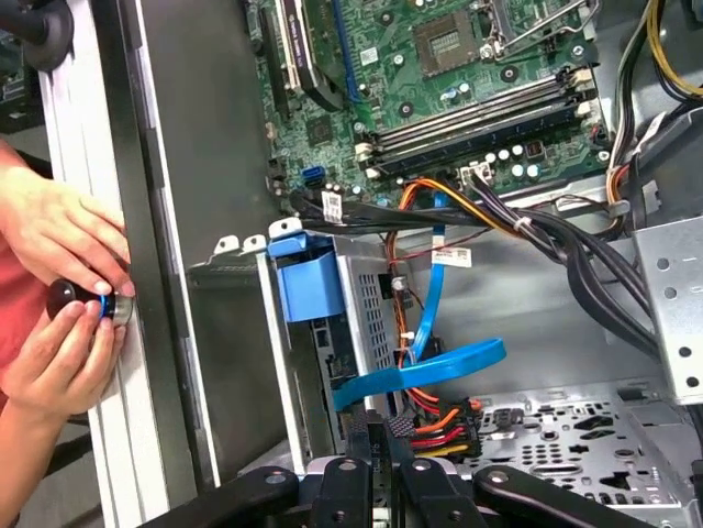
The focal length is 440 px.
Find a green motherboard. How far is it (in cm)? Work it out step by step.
Pixel: (409, 66)
Opposite edges: (263, 107), (593, 86)
Apparent size = √((593 − 263)² + (107 − 86)²) = 331 px
True size ≈ 25.1 cm
Distance from the camera = focal length × true size / apparent size = 440 × 25.1 / 331 = 33.4 cm
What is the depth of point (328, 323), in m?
0.204
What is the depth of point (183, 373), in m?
0.212
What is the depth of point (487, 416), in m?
0.300
